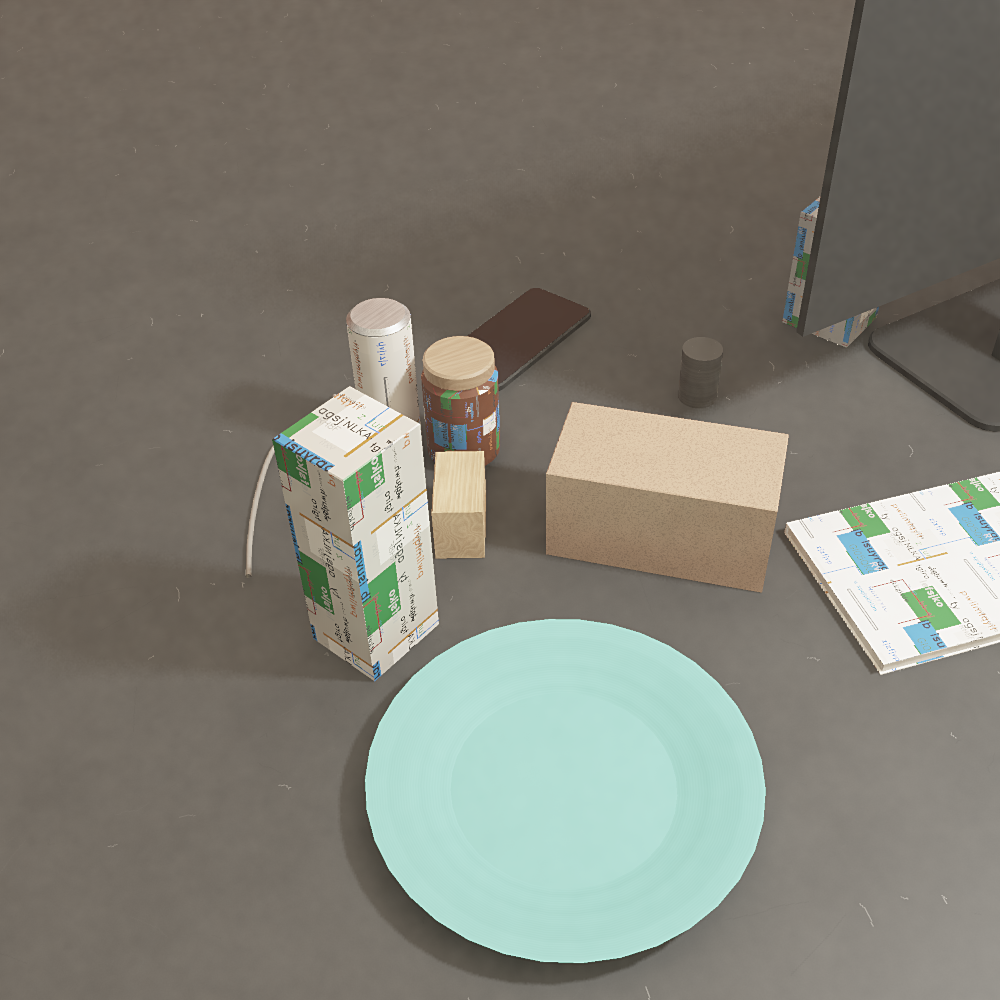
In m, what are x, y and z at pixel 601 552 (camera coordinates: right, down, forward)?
(0.080, 0.041, 0.930)

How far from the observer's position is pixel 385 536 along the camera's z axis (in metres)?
0.79

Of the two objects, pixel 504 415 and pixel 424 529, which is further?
pixel 504 415

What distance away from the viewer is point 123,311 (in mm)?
1217

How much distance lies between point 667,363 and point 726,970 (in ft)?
1.96

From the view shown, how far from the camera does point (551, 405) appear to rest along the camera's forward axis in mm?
1087

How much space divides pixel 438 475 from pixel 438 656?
0.16 m

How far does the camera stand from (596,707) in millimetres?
833

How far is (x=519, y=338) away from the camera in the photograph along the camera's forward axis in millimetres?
1151

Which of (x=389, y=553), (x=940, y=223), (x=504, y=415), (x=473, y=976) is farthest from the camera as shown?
(x=504, y=415)

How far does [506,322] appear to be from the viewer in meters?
1.17

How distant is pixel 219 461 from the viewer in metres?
1.04

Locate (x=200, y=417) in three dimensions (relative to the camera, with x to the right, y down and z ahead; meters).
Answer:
(-0.277, -0.076, 1.088)

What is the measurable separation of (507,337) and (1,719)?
574mm

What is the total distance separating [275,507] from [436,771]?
30.7cm

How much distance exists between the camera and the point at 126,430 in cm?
107.7

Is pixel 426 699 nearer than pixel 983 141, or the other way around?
pixel 426 699
